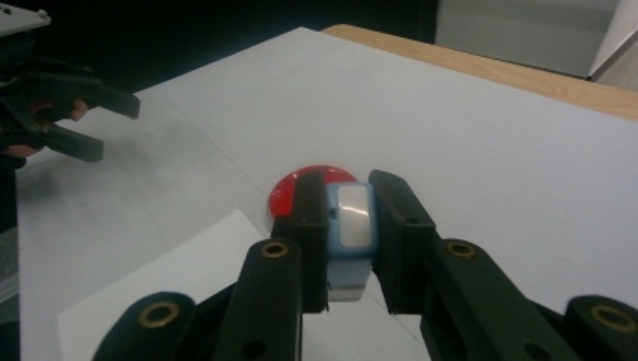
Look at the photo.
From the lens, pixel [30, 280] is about 26 centimetres away.
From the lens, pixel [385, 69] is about 45 centimetres away.
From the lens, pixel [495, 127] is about 32 centimetres away.
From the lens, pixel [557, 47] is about 140 centimetres away.
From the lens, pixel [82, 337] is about 22 centimetres away.
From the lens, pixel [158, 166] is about 36 centimetres away.
